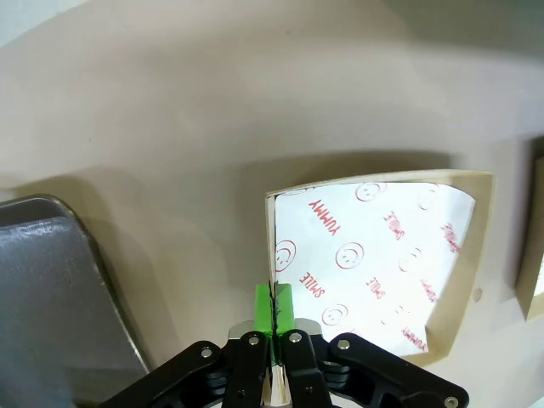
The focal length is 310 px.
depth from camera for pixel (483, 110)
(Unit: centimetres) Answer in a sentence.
The camera sees pixel (483, 110) at a depth of 15.8 cm.
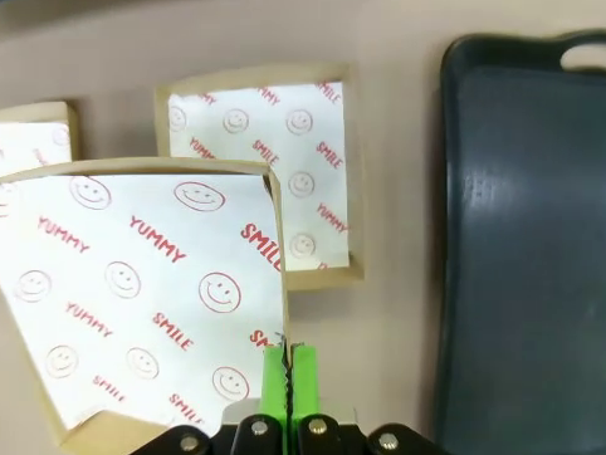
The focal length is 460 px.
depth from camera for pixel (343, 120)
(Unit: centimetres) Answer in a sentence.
The camera sees pixel (343, 120) at a depth of 31.1 cm.
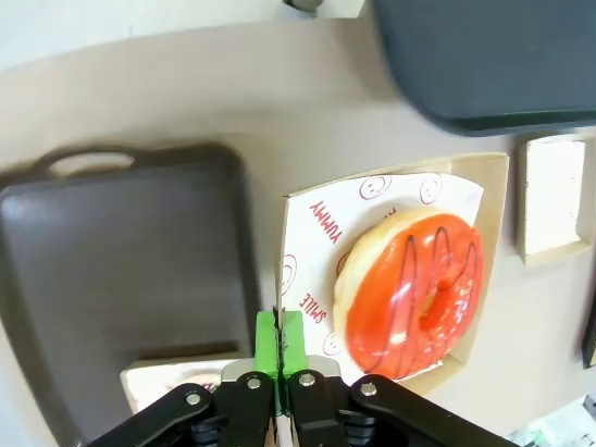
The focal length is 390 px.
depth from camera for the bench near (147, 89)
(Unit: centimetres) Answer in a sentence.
The camera sees the bench near (147, 89) at a depth of 32.3 cm.
